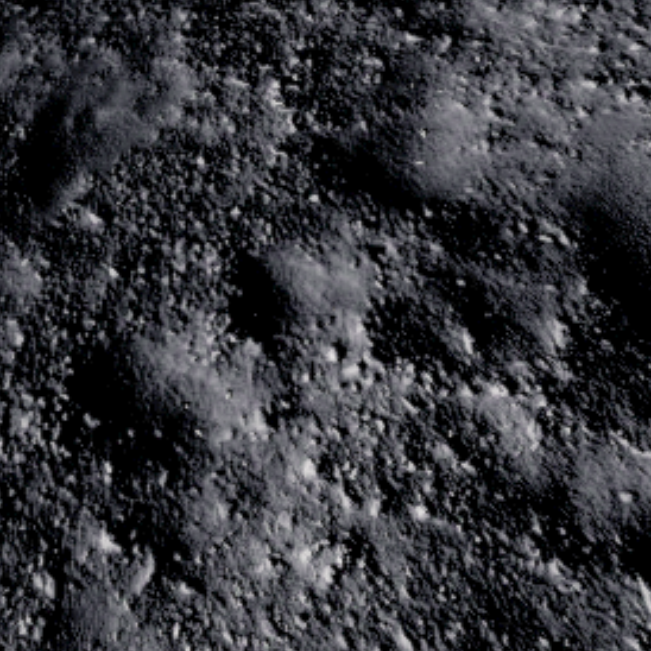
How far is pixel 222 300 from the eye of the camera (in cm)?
452

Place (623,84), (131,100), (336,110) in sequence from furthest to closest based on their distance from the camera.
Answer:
(131,100), (336,110), (623,84)

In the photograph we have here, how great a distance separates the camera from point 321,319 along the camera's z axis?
14.2 ft

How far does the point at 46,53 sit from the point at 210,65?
1.77m

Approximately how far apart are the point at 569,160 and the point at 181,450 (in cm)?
278

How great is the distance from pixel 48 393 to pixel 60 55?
12.0 ft

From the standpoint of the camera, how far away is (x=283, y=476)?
3.83 meters

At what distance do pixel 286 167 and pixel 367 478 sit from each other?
7.46 ft

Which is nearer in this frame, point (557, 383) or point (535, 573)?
point (535, 573)

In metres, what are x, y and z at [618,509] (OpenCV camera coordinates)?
(1.15, 0.73, 3.52)

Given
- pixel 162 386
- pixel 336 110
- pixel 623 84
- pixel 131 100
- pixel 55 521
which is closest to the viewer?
pixel 55 521

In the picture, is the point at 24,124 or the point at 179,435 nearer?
the point at 179,435

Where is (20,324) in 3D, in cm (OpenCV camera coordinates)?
(-197, 0, 463)

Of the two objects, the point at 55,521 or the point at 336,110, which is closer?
the point at 55,521

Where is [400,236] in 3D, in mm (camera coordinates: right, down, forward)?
(401, -538, 4587)

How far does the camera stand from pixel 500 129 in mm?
4955

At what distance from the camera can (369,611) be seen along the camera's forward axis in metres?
3.41

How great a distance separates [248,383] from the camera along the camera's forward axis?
417 cm

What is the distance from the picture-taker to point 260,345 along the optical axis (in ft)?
14.1

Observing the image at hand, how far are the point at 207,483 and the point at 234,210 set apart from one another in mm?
1892

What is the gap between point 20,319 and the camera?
4655 mm

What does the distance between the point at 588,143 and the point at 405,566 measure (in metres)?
2.71

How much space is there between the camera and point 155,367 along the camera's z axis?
4.31m
